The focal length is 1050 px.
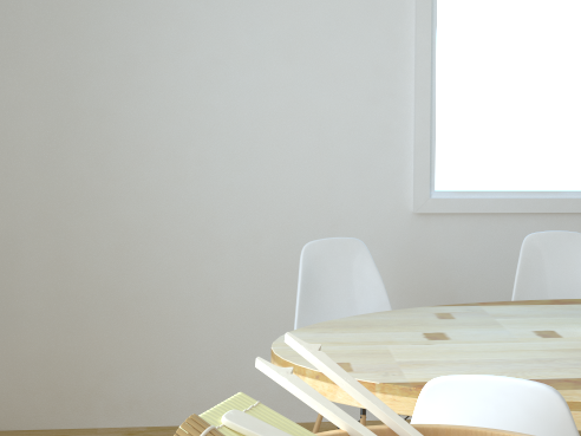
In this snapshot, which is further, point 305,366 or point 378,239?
point 378,239

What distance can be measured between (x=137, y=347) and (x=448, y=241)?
1.40 meters

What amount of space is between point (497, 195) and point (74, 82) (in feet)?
6.14

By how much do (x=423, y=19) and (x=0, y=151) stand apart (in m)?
1.86

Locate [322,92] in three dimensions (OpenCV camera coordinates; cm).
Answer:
(14, -54, 448)

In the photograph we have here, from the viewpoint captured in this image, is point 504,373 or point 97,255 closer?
point 504,373

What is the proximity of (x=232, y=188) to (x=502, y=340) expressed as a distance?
183 cm

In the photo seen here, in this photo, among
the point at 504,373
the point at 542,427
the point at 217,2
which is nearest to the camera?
the point at 542,427

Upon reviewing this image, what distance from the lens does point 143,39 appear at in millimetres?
4413

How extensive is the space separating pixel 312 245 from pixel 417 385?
4.06 feet

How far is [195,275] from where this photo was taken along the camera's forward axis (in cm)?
455

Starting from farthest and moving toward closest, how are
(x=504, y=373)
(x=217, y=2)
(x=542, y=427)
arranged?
1. (x=217, y=2)
2. (x=504, y=373)
3. (x=542, y=427)

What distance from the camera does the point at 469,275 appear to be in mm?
4611

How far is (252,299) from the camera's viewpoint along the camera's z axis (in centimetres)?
457

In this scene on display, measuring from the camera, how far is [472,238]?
4590 millimetres

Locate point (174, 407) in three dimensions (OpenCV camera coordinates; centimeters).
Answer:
(-48, 79, 461)

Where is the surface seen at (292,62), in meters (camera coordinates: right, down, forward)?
(0.01, -0.67, 4.46)

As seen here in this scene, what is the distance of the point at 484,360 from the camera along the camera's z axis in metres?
2.74

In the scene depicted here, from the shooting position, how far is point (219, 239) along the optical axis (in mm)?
4532

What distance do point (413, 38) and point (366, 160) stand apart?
0.57m

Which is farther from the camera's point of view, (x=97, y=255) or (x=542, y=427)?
(x=97, y=255)

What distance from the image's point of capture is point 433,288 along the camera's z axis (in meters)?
4.61

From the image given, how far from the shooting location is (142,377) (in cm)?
458
